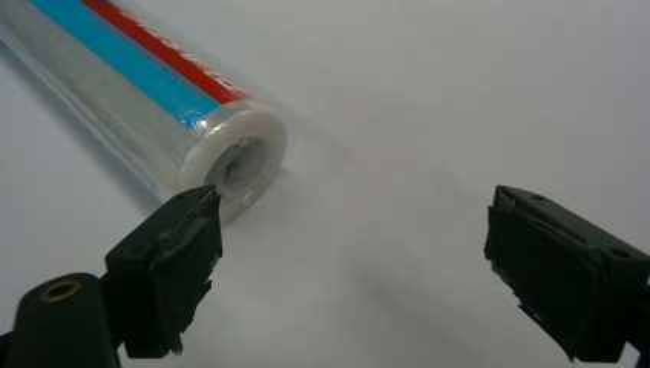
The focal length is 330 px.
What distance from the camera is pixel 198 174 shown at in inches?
4.95

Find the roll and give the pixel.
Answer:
(140, 100)

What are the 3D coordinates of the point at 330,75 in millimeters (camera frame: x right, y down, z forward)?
(4, -68, 210)

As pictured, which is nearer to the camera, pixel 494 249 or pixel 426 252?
pixel 494 249

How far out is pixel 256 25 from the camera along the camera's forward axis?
0.772ft

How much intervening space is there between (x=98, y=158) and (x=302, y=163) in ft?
0.385

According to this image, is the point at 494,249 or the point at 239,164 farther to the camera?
the point at 239,164

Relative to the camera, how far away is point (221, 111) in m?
0.128

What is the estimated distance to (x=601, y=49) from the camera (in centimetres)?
21.2

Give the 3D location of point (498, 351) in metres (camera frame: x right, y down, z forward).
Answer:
(0.072, 0.070, 0.137)

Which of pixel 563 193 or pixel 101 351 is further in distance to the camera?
pixel 563 193

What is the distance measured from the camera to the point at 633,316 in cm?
6.2

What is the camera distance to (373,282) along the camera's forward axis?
0.151 m

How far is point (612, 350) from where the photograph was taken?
64 mm

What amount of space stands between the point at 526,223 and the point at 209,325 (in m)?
0.131

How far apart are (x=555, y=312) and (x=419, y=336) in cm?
7.9

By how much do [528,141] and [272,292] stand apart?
0.157 metres

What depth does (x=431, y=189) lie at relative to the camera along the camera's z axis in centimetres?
17.2
